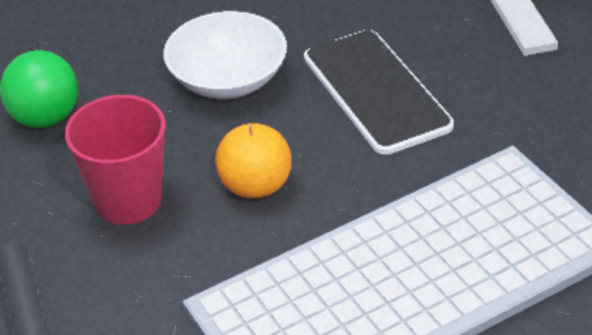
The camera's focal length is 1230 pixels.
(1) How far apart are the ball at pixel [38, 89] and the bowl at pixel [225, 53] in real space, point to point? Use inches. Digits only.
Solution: 7
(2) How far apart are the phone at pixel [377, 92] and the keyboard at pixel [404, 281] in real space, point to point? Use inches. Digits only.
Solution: 9
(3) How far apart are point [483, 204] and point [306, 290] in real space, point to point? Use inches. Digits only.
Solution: 6
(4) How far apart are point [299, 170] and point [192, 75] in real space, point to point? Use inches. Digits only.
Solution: 6
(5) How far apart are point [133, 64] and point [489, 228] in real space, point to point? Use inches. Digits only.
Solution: 15
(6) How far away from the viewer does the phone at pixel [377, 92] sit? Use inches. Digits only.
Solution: 42
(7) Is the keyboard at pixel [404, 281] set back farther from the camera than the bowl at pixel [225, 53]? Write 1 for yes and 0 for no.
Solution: 0
